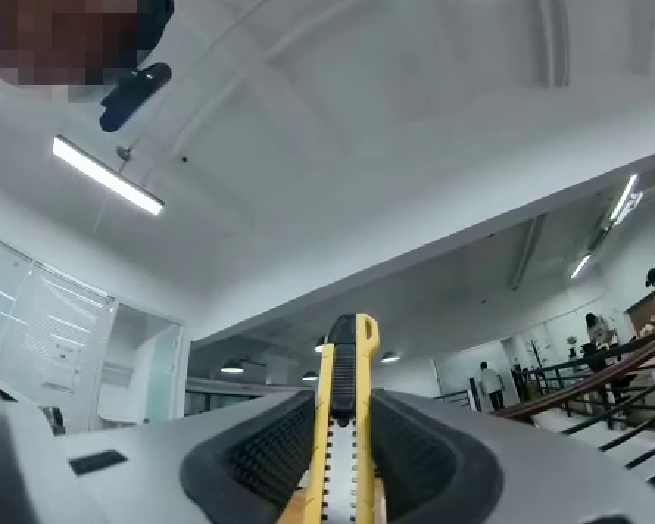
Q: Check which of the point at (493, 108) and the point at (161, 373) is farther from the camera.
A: the point at (161, 373)
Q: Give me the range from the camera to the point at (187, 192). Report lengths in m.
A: approx. 2.73 m
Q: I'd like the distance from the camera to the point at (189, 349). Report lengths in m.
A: approx. 2.65 m
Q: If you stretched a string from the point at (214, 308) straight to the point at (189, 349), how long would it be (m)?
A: approx. 0.68 m
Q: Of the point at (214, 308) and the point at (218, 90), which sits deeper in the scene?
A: the point at (214, 308)
